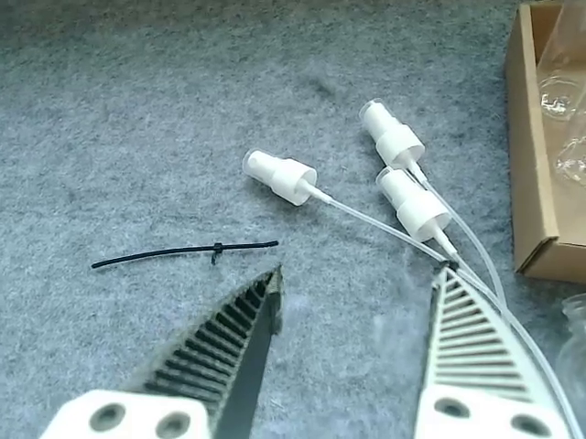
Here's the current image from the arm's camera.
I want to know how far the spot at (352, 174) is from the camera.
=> 0.24m
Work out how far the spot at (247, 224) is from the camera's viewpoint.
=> 0.24m
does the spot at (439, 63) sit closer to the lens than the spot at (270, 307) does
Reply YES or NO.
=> NO
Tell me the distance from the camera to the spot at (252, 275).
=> 0.22m
